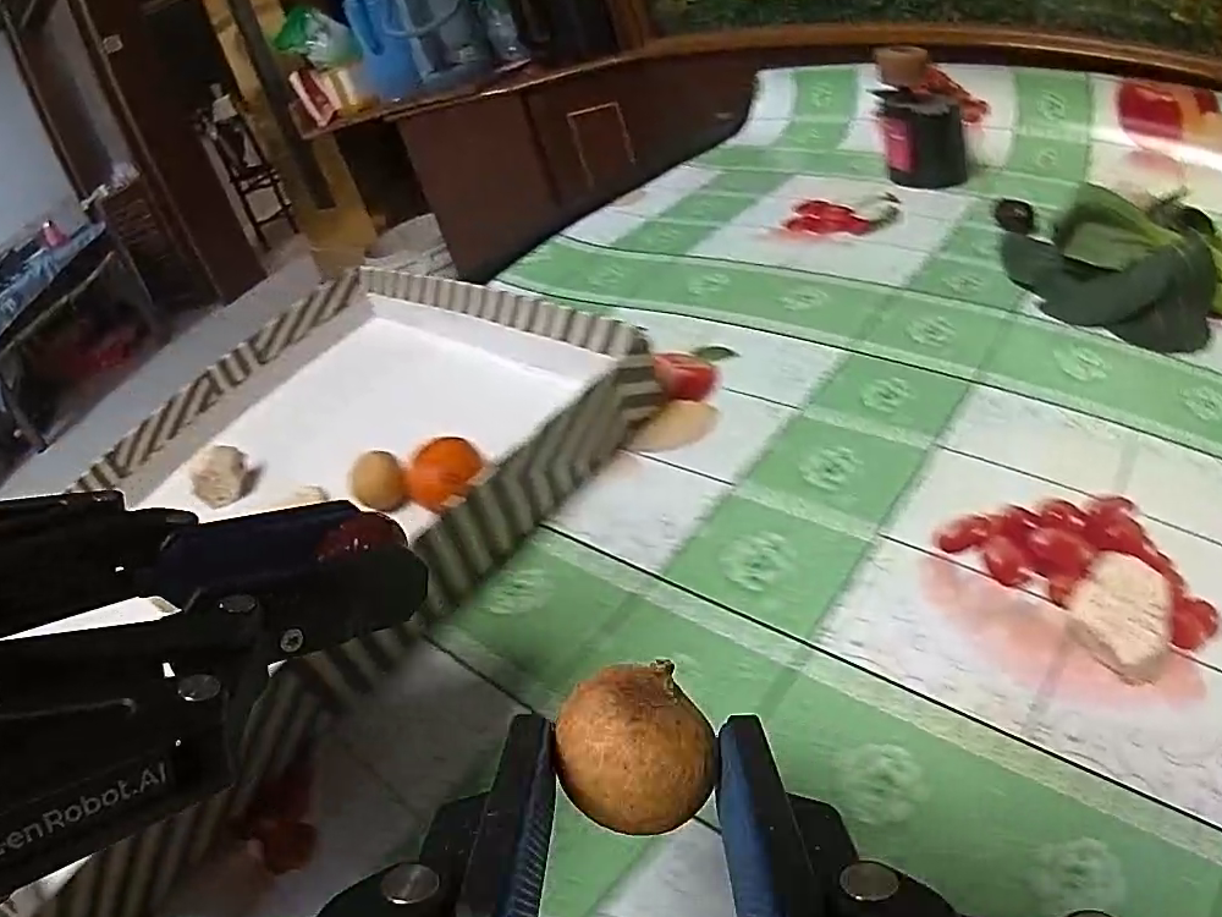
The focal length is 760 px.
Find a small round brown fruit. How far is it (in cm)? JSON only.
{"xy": [631, 742], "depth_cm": 10.9}
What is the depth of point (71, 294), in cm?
281.1
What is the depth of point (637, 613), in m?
0.24
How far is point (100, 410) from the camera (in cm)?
286.4
